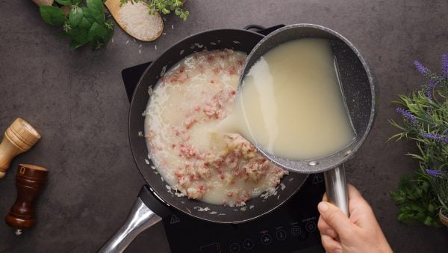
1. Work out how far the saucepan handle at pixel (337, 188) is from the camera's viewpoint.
34.8 inches.
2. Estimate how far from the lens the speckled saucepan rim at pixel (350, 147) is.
33.8 inches.
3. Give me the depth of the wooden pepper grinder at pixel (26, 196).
40.7 inches.
